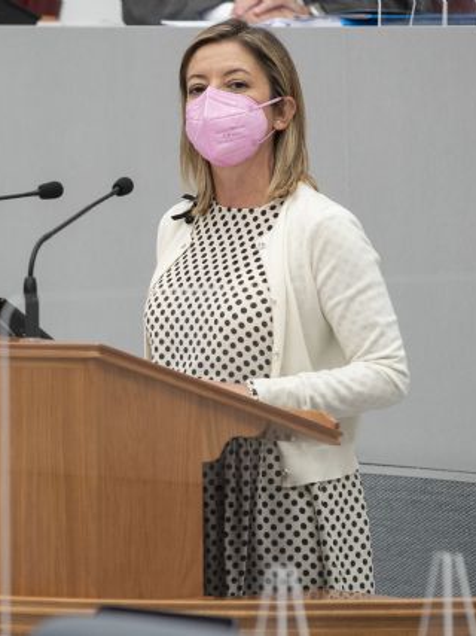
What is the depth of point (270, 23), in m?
9.783
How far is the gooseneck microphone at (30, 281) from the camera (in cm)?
789.5
